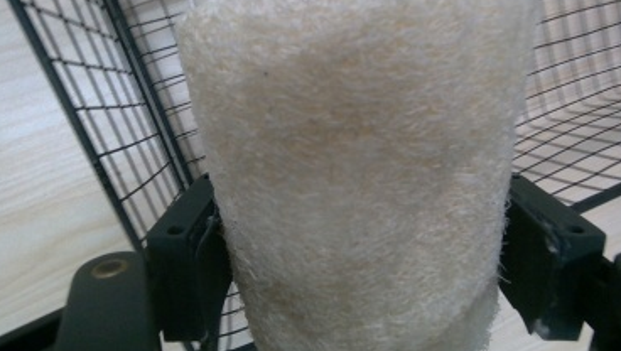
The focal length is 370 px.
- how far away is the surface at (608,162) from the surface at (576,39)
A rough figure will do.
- Best guess: 0.08 m.
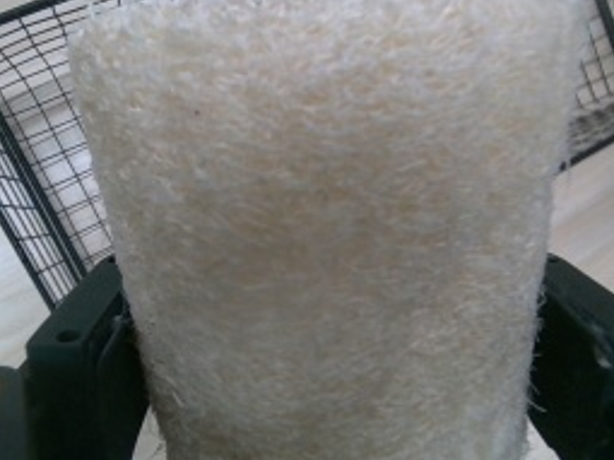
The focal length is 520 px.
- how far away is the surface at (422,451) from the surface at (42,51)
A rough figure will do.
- Best guess: 0.26 m.
